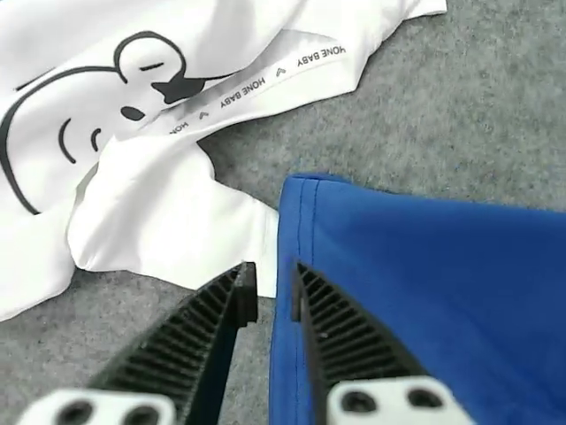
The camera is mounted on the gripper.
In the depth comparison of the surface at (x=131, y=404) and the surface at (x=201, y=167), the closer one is the surface at (x=131, y=404).
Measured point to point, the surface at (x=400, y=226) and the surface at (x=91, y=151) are 0.149 m apart.
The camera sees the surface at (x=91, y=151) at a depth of 0.185 m.
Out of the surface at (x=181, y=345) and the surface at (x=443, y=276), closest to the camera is the surface at (x=181, y=345).
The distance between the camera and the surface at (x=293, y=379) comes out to 0.193 m.
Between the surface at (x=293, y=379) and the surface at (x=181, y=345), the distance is 0.118 m.
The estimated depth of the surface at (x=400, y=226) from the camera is 0.195 m.
